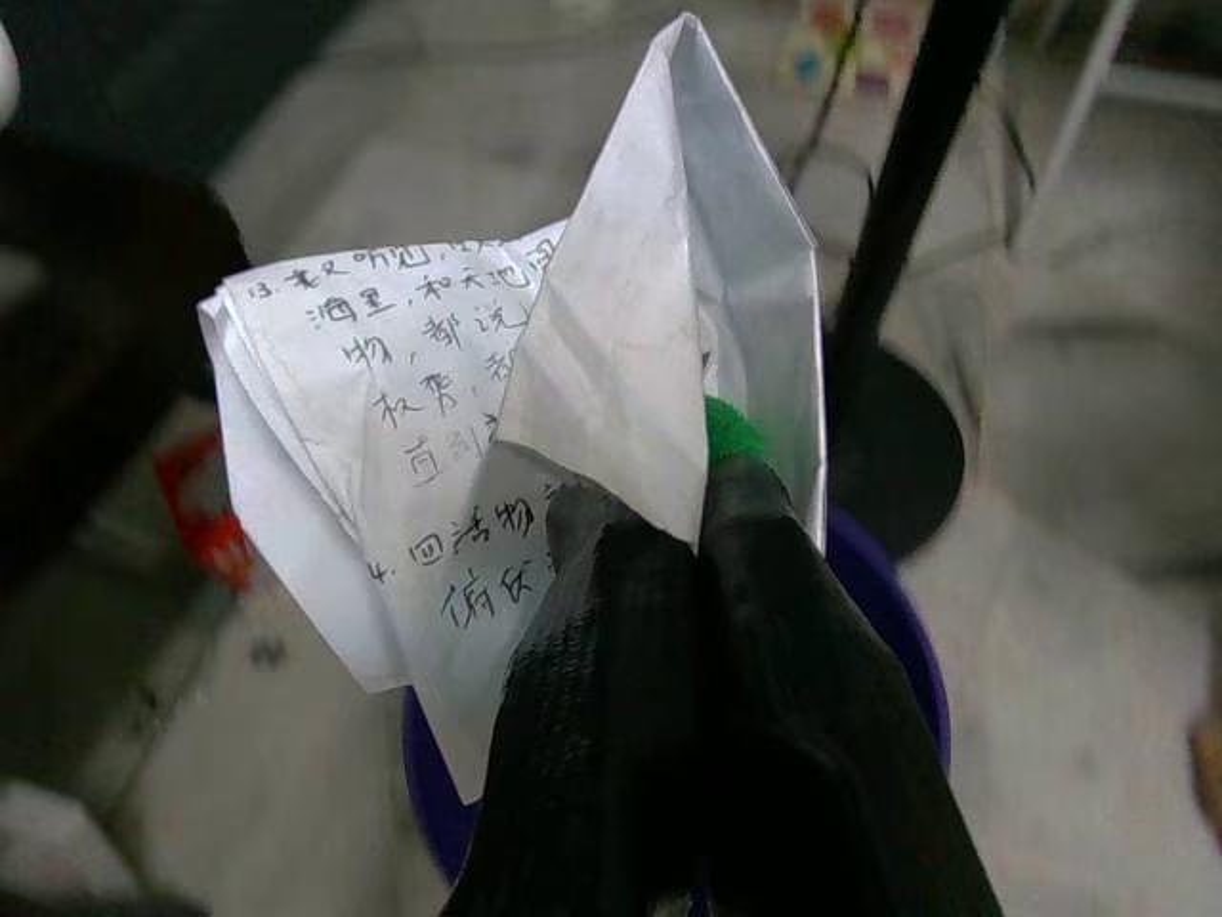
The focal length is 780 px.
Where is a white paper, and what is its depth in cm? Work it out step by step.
Position in the image: (388, 491)
Edge pixels: (284, 578), (814, 271)
Apparent span = √((814 - 284)² + (578 - 271)²) = 612 px
True span ≈ 8.8 cm
Distance from the camera = focal length × true span / apparent span = 780 × 8.8 / 612 = 11.2 cm
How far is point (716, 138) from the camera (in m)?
0.11
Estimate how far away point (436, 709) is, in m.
0.10
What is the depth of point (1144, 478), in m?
0.78
